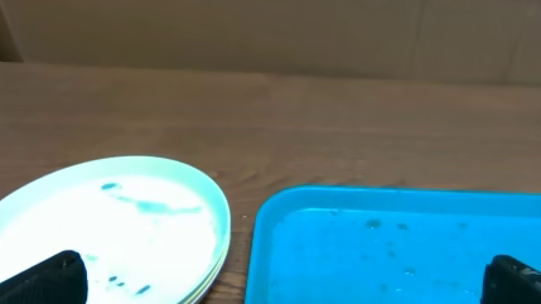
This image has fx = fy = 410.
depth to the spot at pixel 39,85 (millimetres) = 572
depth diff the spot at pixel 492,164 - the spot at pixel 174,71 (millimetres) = -196
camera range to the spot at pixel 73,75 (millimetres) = 597
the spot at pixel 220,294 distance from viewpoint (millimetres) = 289
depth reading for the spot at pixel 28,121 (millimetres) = 485
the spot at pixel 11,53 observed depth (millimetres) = 674
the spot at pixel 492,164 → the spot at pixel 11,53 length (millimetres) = 725
